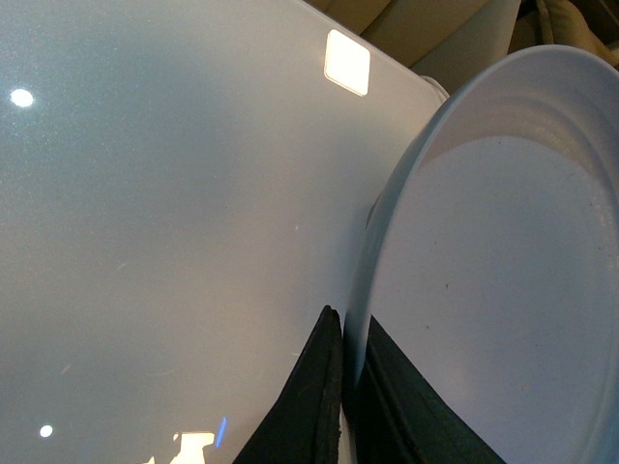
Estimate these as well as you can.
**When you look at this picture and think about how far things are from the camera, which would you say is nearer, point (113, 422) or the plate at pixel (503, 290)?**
the plate at pixel (503, 290)

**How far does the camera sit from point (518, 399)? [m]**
0.151 m

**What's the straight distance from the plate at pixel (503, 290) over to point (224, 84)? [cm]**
40.4 cm

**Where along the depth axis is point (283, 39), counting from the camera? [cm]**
52.1 cm

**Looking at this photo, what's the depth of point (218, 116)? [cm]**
43.7 cm

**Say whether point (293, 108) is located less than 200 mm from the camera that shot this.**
nope

